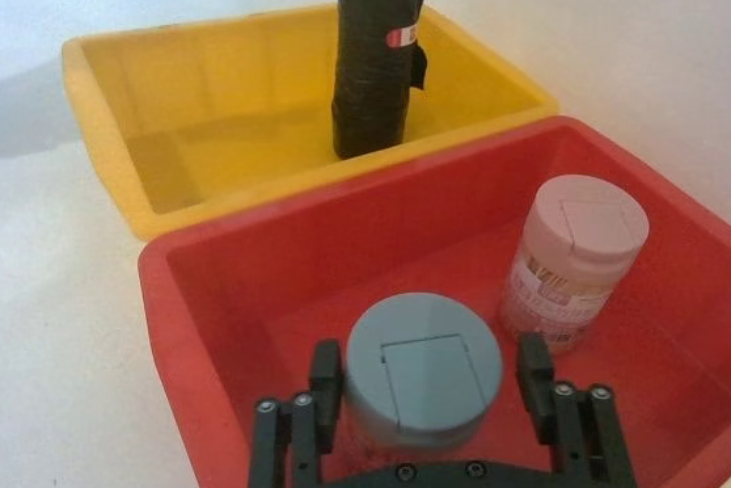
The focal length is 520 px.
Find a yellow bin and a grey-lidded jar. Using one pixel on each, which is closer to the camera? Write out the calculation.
Yellow bin: at (228, 102), depth ≈ 34.8 cm
Grey-lidded jar: at (423, 370), depth ≈ 16.2 cm
Depths: 16.2 < 34.8
Closer to the camera: grey-lidded jar
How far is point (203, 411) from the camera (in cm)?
15.4
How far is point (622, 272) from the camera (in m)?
0.213
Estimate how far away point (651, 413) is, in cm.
24.0
